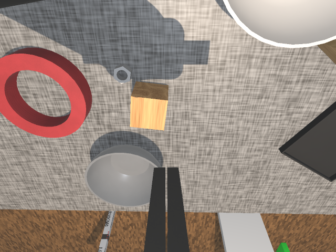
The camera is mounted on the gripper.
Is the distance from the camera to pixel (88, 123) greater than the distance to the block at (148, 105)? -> yes
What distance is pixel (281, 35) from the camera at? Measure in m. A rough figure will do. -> roughly 0.20m
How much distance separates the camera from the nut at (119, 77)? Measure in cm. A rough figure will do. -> roughly 26cm
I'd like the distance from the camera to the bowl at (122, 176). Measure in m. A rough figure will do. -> roughly 0.36m
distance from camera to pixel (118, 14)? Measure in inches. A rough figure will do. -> roughly 9in
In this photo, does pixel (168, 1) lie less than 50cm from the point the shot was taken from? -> yes
